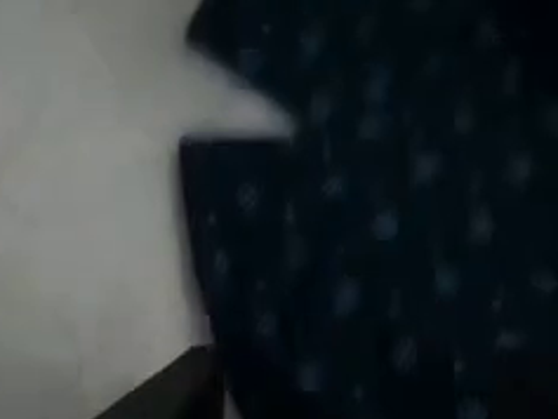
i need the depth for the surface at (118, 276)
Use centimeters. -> 14.8 centimeters
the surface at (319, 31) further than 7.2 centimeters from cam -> yes
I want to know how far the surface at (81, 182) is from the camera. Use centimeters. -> 15.1 centimeters
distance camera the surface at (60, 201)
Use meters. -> 0.148 meters
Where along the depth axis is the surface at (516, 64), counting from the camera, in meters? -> 0.178 meters
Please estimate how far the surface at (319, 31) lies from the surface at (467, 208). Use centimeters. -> 5.2 centimeters
